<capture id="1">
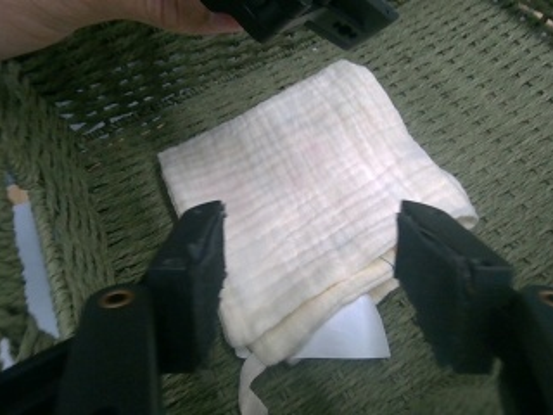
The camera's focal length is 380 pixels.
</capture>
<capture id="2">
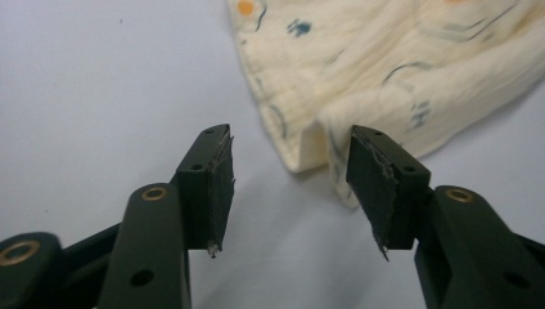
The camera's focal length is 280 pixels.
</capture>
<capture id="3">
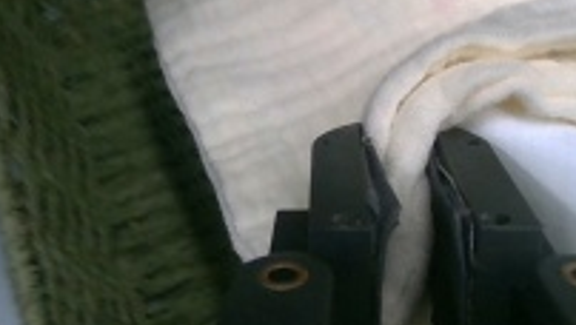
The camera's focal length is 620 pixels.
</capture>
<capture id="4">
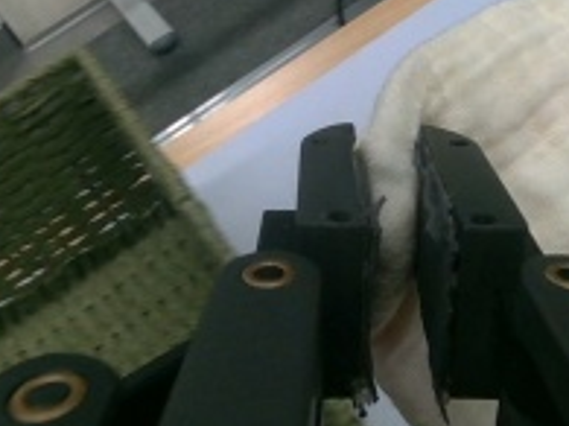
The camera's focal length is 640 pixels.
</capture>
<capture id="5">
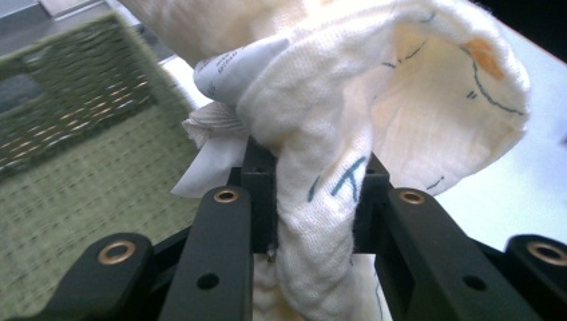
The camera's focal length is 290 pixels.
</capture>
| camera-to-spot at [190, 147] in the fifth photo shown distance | 13 inches |
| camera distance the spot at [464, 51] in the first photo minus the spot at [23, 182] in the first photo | 5 inches |
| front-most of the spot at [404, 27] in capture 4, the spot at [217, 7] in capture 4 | the spot at [404, 27] in capture 4 |
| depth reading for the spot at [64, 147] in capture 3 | 8 inches |
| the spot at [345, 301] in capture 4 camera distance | 3 inches |
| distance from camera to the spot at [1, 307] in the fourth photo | 14 inches |
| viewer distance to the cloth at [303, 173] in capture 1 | 9 inches |
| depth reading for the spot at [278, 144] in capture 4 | 15 inches |
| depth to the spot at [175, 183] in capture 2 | 3 inches |
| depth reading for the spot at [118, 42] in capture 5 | 11 inches |
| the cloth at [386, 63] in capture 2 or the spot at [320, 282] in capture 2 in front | the spot at [320, 282] in capture 2 |
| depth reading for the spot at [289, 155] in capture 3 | 6 inches |
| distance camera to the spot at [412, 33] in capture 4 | 15 inches |
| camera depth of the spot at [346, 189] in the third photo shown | 3 inches |
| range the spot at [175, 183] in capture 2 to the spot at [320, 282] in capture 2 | 3 inches |
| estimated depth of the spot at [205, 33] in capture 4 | 57 inches |
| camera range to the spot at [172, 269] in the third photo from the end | 8 inches |
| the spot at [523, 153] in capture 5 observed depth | 14 inches |
